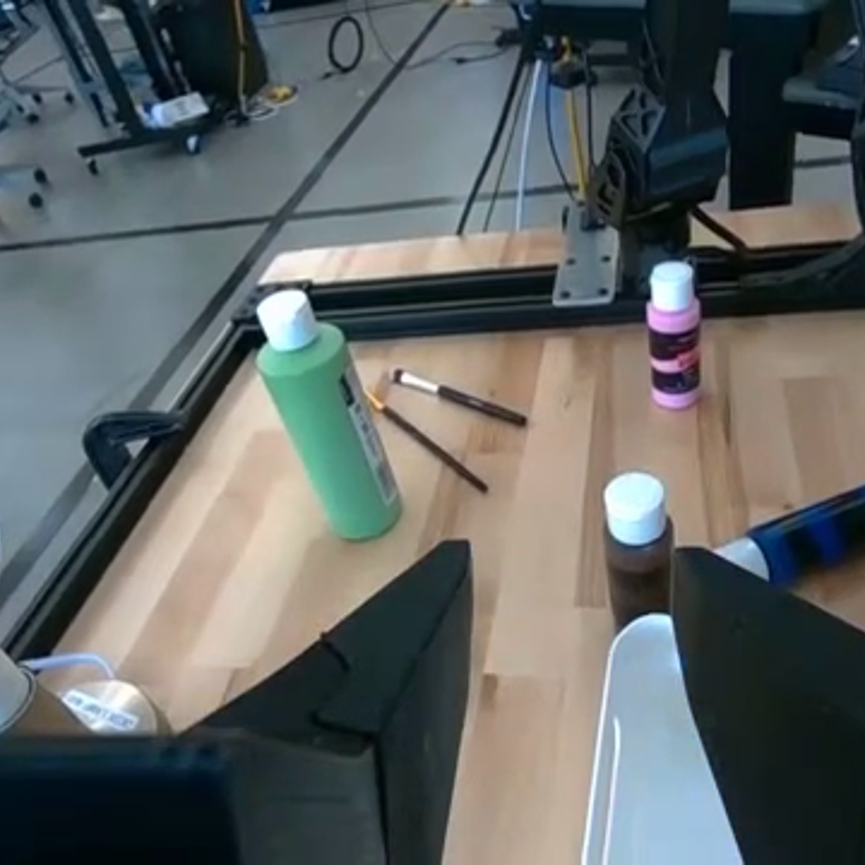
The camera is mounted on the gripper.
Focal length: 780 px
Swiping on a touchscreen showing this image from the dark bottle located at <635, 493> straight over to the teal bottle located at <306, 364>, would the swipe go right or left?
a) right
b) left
b) left
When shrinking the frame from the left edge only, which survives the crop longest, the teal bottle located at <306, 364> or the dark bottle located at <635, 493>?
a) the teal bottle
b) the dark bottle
b) the dark bottle
